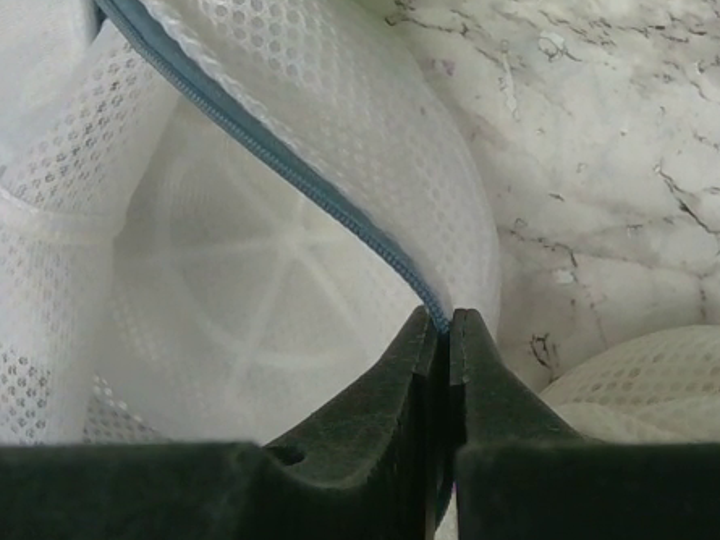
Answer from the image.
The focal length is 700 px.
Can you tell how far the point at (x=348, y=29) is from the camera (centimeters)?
around 17.2 cm
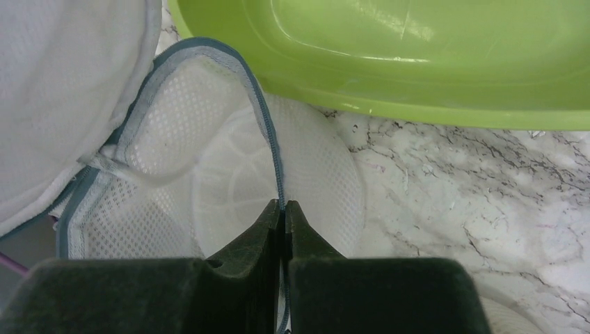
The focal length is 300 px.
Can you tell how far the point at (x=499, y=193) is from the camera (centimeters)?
around 20.4 cm
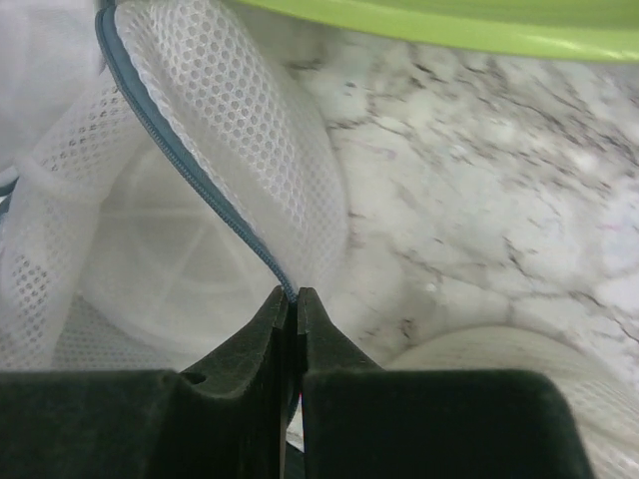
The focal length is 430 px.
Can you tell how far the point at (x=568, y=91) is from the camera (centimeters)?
around 19.4 cm
